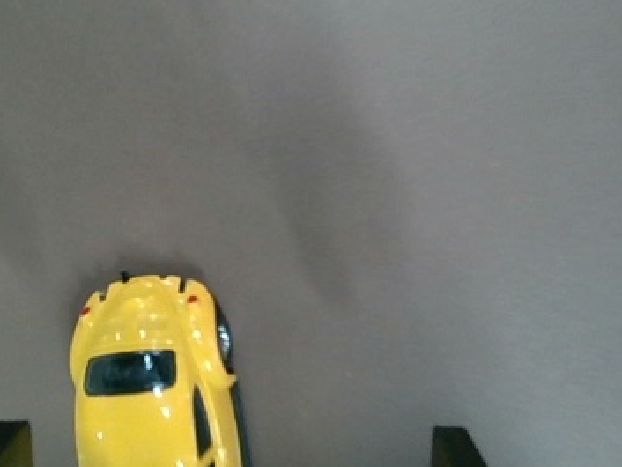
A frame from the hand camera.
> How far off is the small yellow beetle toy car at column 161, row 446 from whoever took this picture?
Approx. 18.6 centimeters.
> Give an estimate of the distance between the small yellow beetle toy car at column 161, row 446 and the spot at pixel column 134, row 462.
Approx. 0.8 centimeters.
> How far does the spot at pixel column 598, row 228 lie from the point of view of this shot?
Approx. 20.8 centimeters.
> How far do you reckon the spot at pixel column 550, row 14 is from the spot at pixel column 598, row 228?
Approx. 6.5 centimeters.
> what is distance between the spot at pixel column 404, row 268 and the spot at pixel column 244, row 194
Approx. 5.4 centimeters.
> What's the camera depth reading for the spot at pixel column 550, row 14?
Approx. 19.8 centimeters.
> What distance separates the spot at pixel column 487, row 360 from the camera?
Approx. 21.6 centimeters.
